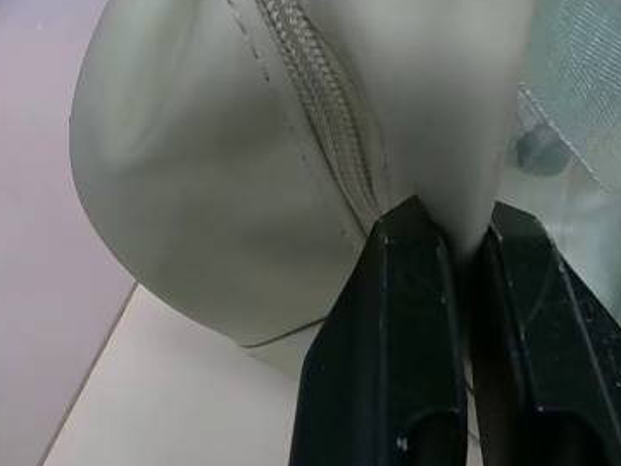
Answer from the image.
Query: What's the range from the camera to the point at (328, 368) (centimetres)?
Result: About 6.7 cm from the camera.
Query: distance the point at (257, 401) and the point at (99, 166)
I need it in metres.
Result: approx 0.145 m
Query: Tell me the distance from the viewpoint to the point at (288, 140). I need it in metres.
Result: Depth: 0.104 m.
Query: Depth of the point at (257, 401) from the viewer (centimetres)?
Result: It's about 24.0 cm away.
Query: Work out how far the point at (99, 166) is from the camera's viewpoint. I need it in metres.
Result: Depth: 0.113 m.
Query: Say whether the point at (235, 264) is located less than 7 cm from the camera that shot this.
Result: No
